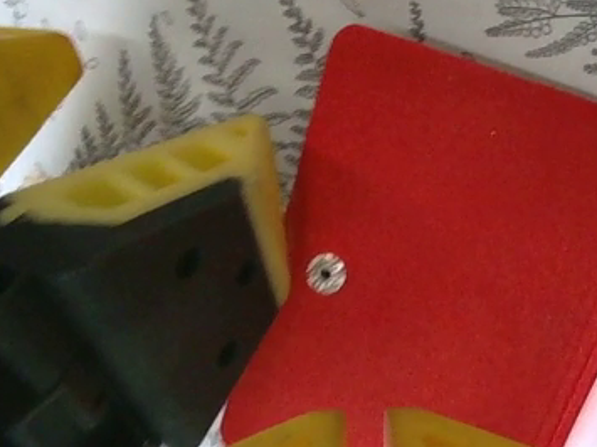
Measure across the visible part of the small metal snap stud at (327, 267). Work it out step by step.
True size ≈ 1.0 cm
Endpoints: (327, 252), (327, 294)
Size in pixels = 294 - 252 = 42 px
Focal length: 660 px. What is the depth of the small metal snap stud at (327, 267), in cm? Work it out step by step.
Distance = focal length · true size / size in pixels = 660 · 1.0 / 42 = 15.7 cm
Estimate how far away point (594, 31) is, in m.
0.128
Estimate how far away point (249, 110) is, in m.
0.179
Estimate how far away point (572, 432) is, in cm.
13.8
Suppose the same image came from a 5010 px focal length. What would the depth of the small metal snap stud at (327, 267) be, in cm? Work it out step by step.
Distance = focal length · true size / size in pixels = 5010 · 1.0 / 42 = 119.3 cm
